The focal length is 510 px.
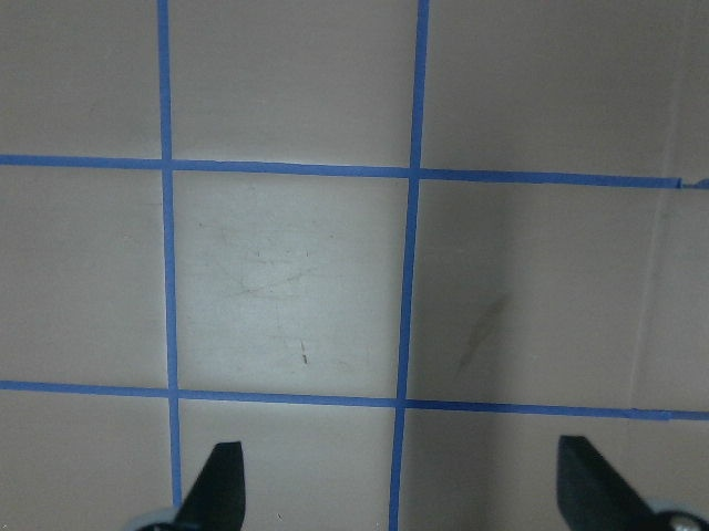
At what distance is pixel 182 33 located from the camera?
1.549ft

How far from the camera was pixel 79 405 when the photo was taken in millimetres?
546

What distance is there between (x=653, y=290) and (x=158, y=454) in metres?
0.541

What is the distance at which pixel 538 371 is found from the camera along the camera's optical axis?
1.733ft

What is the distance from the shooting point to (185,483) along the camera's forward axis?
56.0 centimetres

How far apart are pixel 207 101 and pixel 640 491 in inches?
23.72

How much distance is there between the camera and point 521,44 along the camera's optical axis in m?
0.468

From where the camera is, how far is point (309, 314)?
0.521 metres

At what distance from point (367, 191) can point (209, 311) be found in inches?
7.88

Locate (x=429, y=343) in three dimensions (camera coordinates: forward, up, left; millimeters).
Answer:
(525, -78, -73)

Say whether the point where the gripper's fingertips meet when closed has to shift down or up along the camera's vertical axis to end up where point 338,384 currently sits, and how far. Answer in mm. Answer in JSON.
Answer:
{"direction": "down", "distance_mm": 65}

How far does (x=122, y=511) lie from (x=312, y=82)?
504mm

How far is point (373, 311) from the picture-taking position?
0.519m

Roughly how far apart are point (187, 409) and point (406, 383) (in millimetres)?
232

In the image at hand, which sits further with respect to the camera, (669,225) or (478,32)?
(669,225)

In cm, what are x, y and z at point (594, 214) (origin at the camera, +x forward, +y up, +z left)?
(49.6, 5.2, -22.9)

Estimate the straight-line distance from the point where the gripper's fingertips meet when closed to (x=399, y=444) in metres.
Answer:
0.410

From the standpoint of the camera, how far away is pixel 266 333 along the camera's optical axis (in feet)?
1.726

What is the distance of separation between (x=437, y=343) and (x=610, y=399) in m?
0.192

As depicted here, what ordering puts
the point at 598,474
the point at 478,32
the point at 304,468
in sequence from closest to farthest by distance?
the point at 598,474, the point at 478,32, the point at 304,468

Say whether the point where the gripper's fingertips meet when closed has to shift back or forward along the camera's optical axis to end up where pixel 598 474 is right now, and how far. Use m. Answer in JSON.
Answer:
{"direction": "back", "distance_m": 0.038}

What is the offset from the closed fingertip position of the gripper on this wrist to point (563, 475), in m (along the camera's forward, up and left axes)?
(-0.019, 0.000, -0.044)

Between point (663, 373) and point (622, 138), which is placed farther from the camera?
point (663, 373)

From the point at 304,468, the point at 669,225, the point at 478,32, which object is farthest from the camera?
the point at 304,468

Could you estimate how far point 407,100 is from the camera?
18.87 inches

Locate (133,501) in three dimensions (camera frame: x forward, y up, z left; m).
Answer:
(0.566, -0.259, 0.247)

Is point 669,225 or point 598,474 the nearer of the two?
point 598,474
